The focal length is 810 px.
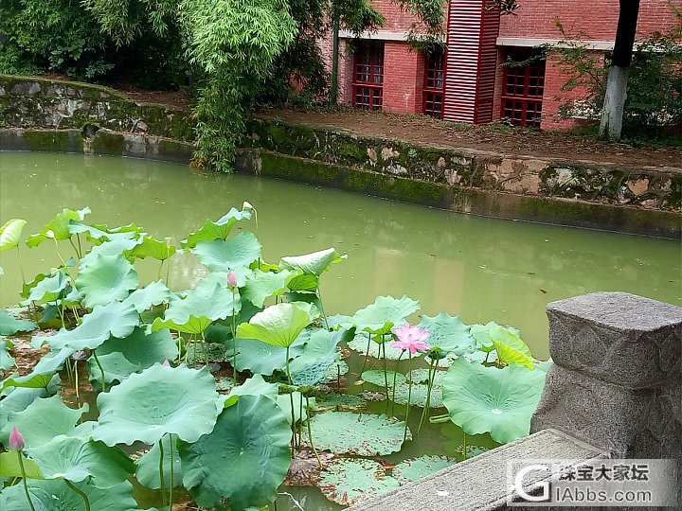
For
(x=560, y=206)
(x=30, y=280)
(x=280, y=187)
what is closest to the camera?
(x=30, y=280)

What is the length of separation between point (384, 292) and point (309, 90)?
8330 millimetres

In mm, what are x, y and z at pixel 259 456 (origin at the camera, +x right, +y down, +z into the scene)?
(-300, 736, 2955)

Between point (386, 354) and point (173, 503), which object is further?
point (386, 354)

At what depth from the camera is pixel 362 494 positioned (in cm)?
328

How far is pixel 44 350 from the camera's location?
15.6 feet

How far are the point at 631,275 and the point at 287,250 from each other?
316cm

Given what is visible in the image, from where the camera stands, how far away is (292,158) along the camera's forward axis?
1101 centimetres

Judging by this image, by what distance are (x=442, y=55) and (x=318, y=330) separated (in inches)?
493

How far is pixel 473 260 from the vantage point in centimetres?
765

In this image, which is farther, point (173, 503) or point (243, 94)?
point (243, 94)

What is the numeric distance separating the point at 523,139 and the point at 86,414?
797 centimetres

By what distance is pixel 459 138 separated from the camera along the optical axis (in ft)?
35.2

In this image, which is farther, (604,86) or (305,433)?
(604,86)

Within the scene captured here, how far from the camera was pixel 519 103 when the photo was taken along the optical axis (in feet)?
50.9

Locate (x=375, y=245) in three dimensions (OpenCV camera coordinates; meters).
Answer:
(0.35, -0.10, 8.06)

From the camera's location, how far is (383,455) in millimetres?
3600

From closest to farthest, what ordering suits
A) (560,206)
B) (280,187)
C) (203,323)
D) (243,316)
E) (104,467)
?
(104,467), (203,323), (243,316), (560,206), (280,187)

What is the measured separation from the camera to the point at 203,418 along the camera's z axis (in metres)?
2.66

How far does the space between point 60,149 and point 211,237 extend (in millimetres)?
8538

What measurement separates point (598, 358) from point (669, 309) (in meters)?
0.28

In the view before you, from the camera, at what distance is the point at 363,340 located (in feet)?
16.0

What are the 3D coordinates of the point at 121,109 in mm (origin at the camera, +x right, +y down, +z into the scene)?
(-3422, -2284, 12609)
